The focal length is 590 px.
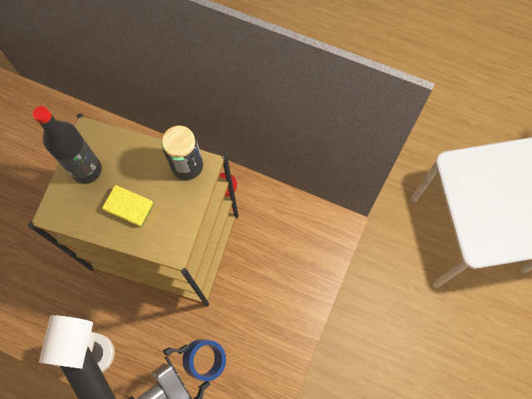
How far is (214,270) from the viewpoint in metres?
1.85

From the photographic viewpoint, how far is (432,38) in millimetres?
2859

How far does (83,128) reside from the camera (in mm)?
1484

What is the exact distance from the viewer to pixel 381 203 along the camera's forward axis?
8.515 ft

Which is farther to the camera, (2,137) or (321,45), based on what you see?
(2,137)

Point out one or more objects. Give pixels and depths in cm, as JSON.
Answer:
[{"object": "jar", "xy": [182, 152], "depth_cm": 129.4}]

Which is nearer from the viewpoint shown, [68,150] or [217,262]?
[68,150]

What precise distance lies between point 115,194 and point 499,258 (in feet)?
4.40

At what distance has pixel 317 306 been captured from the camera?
1.83 m

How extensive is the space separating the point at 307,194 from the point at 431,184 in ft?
2.96

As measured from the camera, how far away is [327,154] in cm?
209.1

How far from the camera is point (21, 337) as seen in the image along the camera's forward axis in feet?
5.94

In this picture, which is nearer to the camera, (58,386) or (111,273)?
(111,273)

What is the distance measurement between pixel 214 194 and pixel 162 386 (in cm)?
50.3

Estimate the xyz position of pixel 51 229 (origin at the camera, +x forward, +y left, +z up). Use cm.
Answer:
(140.0, 50.7, -7.2)

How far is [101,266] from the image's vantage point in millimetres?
1861

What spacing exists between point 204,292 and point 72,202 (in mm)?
566

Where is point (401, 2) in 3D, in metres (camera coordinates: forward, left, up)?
(2.928, -0.666, 0.973)
